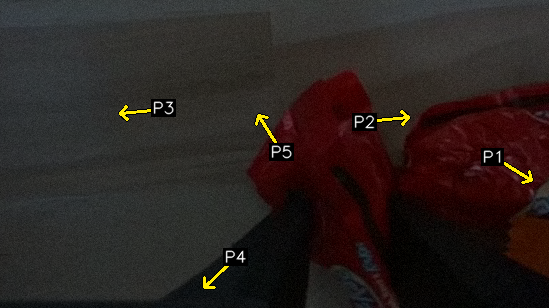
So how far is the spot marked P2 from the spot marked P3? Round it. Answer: around 0.07m
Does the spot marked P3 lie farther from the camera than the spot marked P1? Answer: yes
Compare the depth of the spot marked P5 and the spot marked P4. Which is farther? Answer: the spot marked P5
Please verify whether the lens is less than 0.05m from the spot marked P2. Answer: no
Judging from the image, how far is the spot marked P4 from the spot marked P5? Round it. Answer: around 0.06m
